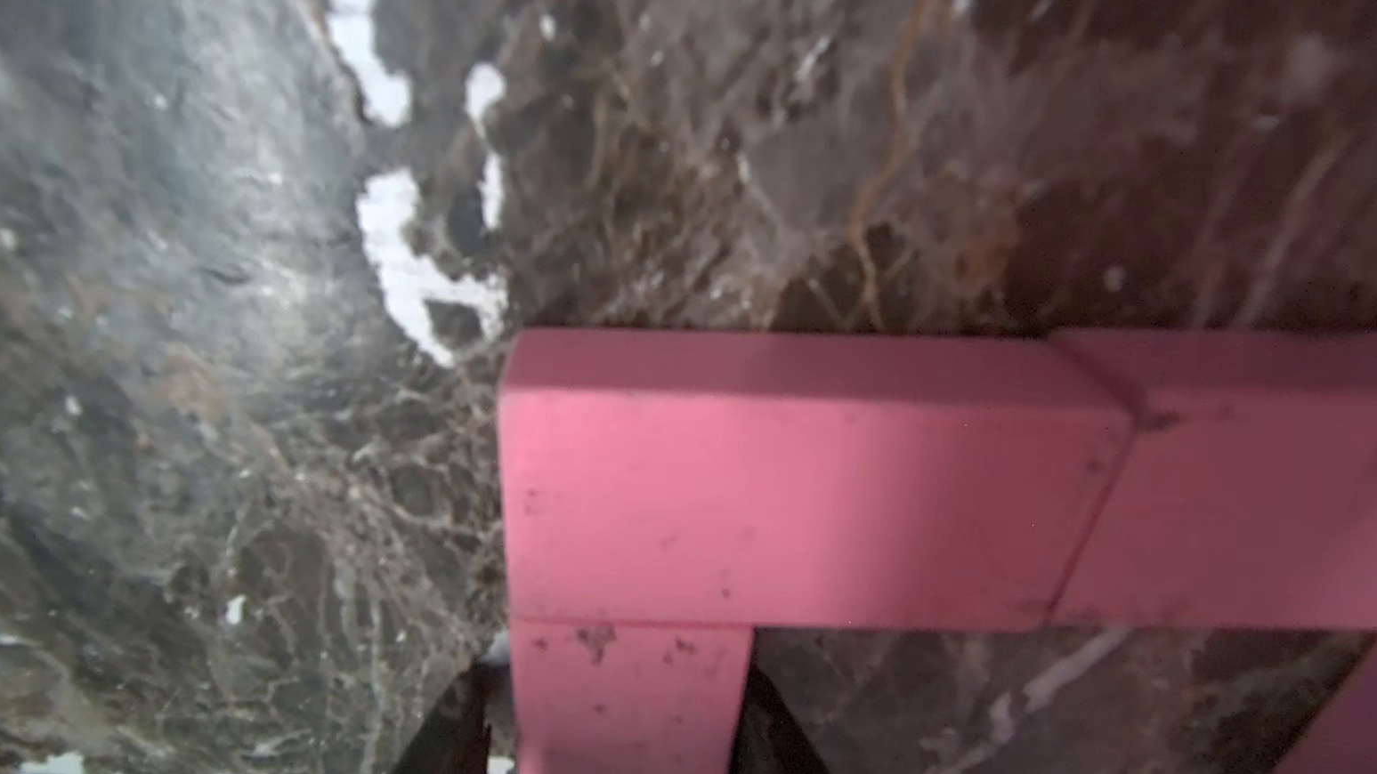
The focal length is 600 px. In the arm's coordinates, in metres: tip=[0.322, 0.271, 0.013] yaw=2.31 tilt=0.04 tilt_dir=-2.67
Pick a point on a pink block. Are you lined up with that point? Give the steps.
Pink block: at (634, 730)
Going straight down, the gripper lands at: (606, 698)
Error right in the image: about 0.003 m
Error up in the image: about 0.012 m, ignoring height (the point only appears below the landing spot because of the viewpoint)
Image right, in the arm's axes = (cos(yaw), sin(yaw)) = (cos(2.31), sin(2.31)) = (-0.674, 0.739)
Image up, in the arm's axes = (-sin(yaw), cos(yaw)) = (-0.739, -0.674)
Move = error right * image right + error up * image up = 0.003 * (-0.674, 0.739) + 0.012 * (-0.739, -0.674) = (-0.011, -0.006) m
New position = tip + move = (0.322, 0.271) + (-0.011, -0.006) = (0.311, 0.265) m
Length of the move = sqrt((-0.011)^2 + (-0.006)^2) = 0.013 m
Lined up (within 0.02 m)? 0.013 < 0.02, so yes
